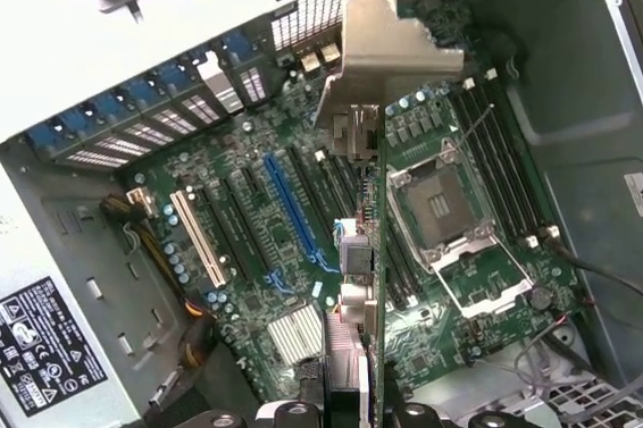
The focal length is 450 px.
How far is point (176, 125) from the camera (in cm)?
32.4
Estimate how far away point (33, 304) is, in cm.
23.8
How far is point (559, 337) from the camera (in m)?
0.421
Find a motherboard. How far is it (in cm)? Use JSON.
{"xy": [250, 200], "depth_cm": 38.0}
